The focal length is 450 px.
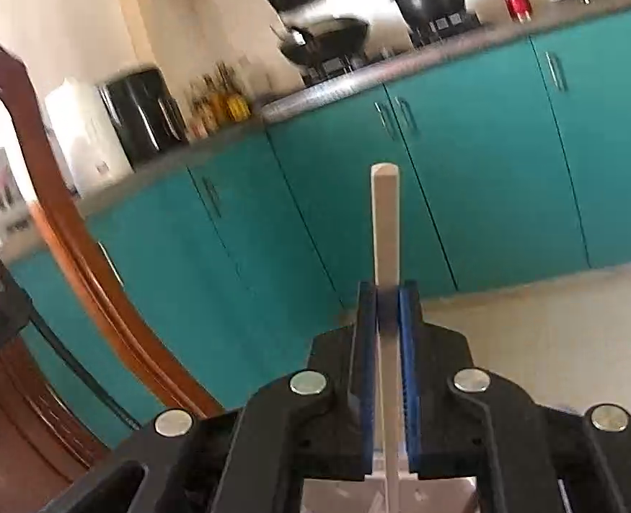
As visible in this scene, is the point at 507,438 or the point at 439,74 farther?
the point at 439,74

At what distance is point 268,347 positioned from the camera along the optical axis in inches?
49.82

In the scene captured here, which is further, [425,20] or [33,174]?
[425,20]

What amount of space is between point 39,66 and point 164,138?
0.556 m

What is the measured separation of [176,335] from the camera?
1.008 meters

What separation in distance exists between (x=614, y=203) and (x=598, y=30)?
0.483 m

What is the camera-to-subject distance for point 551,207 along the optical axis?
1109mm

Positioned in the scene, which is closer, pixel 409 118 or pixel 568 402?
pixel 568 402

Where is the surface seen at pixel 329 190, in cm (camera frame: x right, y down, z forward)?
(4.5, -20.7, 139.7)

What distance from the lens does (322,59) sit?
134.1cm

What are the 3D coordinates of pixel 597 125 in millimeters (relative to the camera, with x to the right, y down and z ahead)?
(721, -320, 939)

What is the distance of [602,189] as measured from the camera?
101.5cm

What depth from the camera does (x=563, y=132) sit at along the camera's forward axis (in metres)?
0.991

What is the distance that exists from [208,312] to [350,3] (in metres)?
1.246

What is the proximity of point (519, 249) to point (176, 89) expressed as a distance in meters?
1.424

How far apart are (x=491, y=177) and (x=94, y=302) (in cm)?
106.6

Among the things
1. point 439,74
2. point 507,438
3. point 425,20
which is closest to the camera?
point 507,438

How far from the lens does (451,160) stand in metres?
1.176

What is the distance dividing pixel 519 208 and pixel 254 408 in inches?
48.53

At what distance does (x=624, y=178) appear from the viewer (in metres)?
0.970

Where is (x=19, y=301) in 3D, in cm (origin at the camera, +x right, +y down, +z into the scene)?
(-16.8, 3.2, 21.0)

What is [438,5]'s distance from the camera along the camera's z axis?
3.795ft

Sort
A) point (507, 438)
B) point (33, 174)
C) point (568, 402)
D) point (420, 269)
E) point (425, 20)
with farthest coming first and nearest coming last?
1. point (420, 269)
2. point (425, 20)
3. point (568, 402)
4. point (33, 174)
5. point (507, 438)
